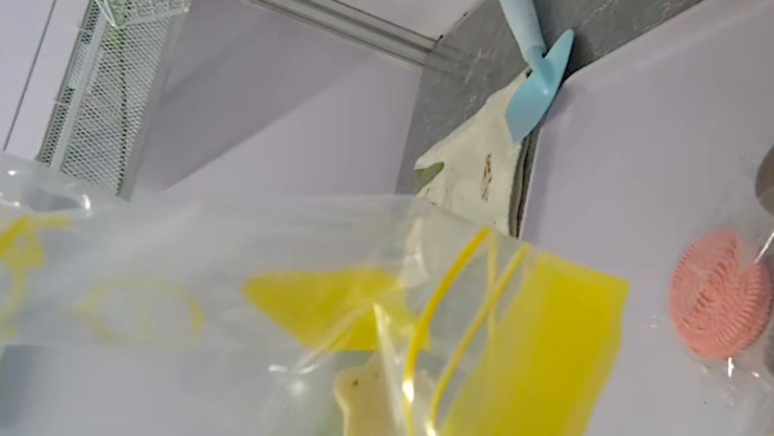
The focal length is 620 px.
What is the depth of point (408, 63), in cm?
84.3
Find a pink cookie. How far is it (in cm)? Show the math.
Location: (718, 303)
Opposite edges: (679, 336), (755, 260)
Span in the image = √((755 - 679)² + (336 - 260)²) = 107 px
Real span ≈ 4.1 cm
Depth = focal length × real span / span in the image = 620 × 4.1 / 107 = 23.8 cm
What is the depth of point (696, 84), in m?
0.279
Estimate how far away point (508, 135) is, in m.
0.460
